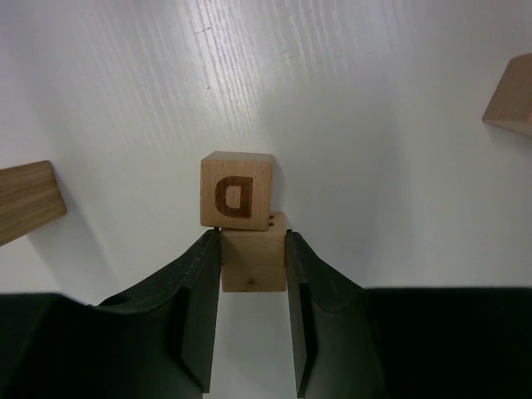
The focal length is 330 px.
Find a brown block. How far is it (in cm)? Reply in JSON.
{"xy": [32, 203], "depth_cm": 14.8}
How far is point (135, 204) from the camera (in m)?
0.169
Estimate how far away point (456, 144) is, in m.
0.157
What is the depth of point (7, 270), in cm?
18.2
